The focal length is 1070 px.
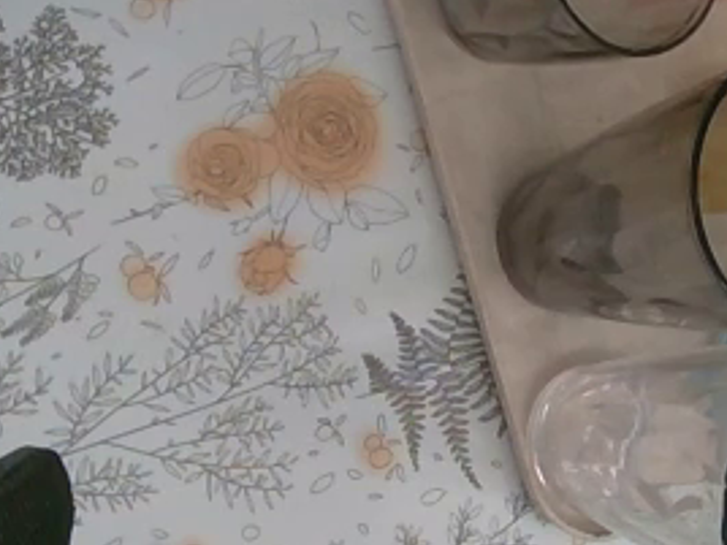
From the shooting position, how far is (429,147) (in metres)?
0.417

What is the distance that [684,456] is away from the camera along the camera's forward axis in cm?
30.6

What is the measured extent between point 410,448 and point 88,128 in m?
0.167

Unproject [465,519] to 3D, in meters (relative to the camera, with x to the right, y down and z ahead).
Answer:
(0.040, 0.097, 0.412)

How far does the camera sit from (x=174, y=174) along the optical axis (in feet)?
1.257

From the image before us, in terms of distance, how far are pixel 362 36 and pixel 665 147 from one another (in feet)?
0.492

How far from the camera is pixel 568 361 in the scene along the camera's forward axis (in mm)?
427

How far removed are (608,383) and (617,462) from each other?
3.5 cm

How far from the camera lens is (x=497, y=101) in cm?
42.5

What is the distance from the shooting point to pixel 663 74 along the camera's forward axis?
0.454 m

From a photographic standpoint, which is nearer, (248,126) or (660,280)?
(660,280)

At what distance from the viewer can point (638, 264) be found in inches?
12.61

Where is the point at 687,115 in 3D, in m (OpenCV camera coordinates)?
(0.091, -0.044, 0.298)

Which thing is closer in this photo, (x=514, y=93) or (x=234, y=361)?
(x=234, y=361)

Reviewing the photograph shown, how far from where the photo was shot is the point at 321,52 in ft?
1.329

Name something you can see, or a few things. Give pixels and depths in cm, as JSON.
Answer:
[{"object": "tray", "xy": [421, 14], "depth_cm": 41.6}]

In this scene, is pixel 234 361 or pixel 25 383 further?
pixel 234 361

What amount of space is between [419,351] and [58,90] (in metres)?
0.162
